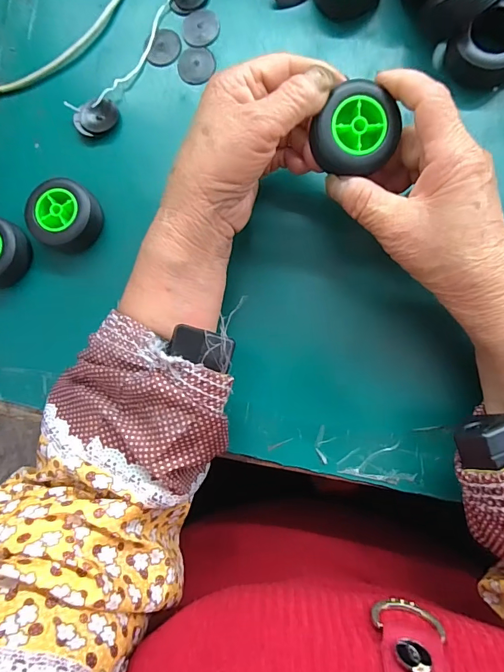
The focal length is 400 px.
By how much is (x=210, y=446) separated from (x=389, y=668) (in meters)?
0.118

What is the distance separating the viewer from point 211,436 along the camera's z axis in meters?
0.204

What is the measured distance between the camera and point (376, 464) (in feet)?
0.852

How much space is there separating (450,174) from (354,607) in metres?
0.216

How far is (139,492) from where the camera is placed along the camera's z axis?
0.199m

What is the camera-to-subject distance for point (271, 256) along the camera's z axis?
0.281 m

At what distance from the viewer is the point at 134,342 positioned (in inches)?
8.39

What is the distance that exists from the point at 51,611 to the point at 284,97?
0.259 meters

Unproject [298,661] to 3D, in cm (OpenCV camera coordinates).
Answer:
(1.9, 13.3, 16.4)

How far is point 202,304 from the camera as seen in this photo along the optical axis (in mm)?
238

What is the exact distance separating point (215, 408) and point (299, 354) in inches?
3.74

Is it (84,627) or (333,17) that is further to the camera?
(333,17)

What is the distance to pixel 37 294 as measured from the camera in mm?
301

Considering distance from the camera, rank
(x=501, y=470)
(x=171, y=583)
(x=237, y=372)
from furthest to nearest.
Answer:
1. (x=237, y=372)
2. (x=171, y=583)
3. (x=501, y=470)

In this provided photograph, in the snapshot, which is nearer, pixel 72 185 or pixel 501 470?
pixel 501 470

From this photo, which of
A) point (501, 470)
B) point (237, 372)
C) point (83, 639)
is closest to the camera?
point (83, 639)

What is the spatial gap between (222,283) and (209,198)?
0.056 meters

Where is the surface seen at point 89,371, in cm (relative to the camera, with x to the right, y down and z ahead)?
(-8.8, 1.9, 21.7)

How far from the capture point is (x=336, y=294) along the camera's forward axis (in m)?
0.277

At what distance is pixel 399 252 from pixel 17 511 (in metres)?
0.233

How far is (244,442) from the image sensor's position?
10.54 inches

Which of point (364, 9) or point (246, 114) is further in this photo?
point (364, 9)

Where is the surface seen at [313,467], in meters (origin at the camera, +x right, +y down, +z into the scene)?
(0.040, 0.085, 0.261)
